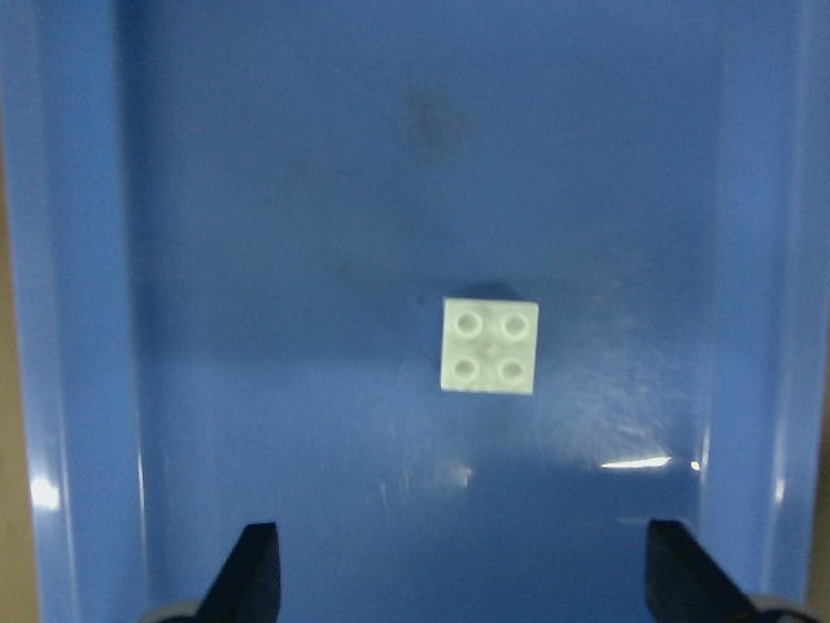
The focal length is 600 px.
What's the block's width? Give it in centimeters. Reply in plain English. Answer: Roughly 3.1 centimeters.
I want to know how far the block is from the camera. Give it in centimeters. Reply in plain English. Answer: The block sits about 20.5 centimeters away.
